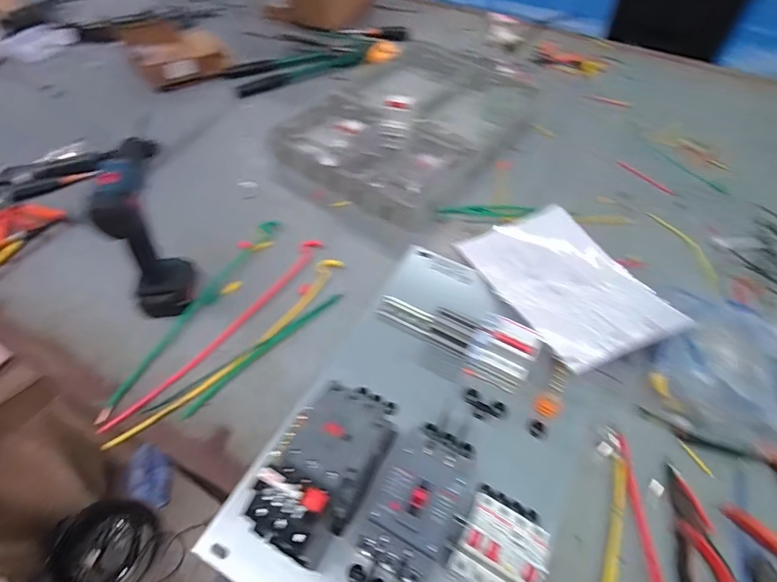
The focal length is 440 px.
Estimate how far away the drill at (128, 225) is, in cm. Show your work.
Endpoints: (123, 140), (178, 316)
Actual size ≈ 24.8 cm
Size in pixels = √((178 − 123)² + (316 − 140)²) = 184 px
Depth = focal length × actual size ÷ size in pixels = 440 × 24.8 ÷ 184 = 59.3 cm
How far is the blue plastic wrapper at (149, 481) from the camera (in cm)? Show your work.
Endpoints: (150, 444), (151, 507)
Actual size ≈ 8.7 cm
Size in pixels = √((151 − 150)² + (507 − 444)²) = 63 px
Depth = focal length × actual size ÷ size in pixels = 440 × 8.7 ÷ 63 = 60.8 cm
